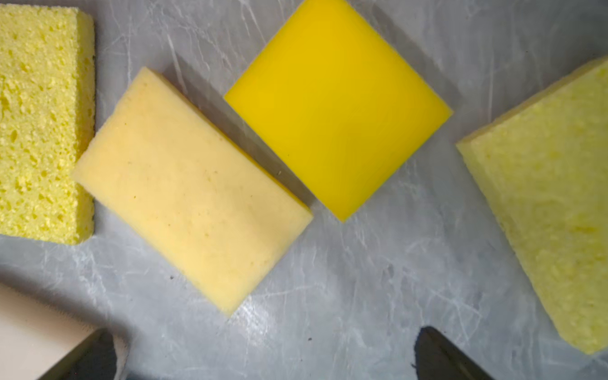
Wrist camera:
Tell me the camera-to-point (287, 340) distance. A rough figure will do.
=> 0.20 meters
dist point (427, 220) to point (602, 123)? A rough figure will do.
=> 0.09 meters
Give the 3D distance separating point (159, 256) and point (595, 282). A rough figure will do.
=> 0.24 meters
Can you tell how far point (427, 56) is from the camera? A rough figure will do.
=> 0.17 meters
